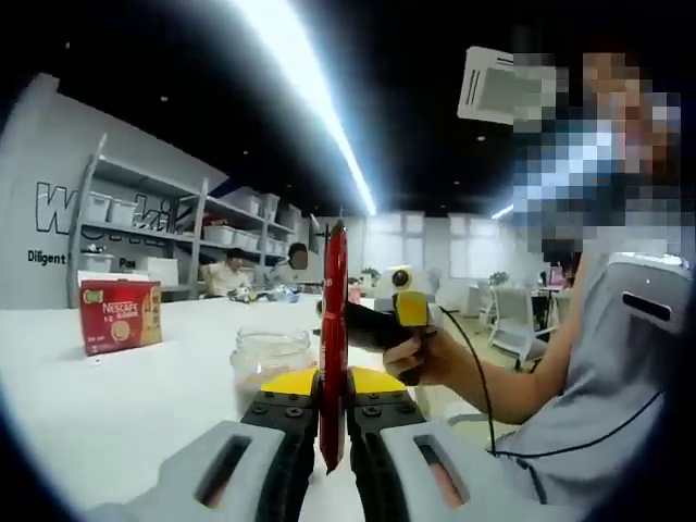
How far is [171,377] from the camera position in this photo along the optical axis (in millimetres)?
303

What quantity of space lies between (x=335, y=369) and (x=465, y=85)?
2.173m

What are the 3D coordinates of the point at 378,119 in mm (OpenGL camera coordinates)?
(430, 1603, -2166)

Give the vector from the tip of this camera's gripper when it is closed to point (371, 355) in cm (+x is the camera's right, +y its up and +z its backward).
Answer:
(8.5, -19.3, -44.6)

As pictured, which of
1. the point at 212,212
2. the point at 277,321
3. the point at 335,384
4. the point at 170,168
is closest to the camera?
the point at 335,384

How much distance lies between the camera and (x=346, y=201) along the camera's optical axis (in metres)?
5.175

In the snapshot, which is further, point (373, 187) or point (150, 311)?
point (373, 187)

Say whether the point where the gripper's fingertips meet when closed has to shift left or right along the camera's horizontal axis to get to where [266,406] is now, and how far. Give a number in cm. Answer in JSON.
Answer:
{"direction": "left", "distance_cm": 2.4}

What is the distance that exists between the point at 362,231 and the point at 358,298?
13.935ft

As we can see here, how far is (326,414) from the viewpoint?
8.7 centimetres

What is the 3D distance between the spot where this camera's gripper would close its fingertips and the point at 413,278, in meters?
0.176

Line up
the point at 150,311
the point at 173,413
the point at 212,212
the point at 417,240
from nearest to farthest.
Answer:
the point at 173,413, the point at 150,311, the point at 212,212, the point at 417,240

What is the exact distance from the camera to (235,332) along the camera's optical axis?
0.687 meters

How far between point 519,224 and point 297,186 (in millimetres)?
5316

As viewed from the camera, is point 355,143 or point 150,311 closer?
point 150,311

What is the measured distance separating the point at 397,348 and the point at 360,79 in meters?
2.172

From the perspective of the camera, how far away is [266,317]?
0.968 m

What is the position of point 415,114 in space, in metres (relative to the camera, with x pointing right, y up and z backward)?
(0.807, 1.585, -1.979)

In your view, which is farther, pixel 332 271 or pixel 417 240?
pixel 417 240

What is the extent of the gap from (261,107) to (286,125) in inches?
17.43

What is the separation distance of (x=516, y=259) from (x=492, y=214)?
4.127 ft

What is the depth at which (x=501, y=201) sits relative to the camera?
3947 mm

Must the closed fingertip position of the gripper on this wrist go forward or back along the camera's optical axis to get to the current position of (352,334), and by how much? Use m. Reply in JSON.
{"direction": "forward", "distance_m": 0.101}

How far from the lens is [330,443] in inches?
3.28

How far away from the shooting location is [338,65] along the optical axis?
1.383 meters

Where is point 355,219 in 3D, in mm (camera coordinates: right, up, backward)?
(371, 1119, -5751)

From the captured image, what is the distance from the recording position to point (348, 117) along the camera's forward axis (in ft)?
7.156
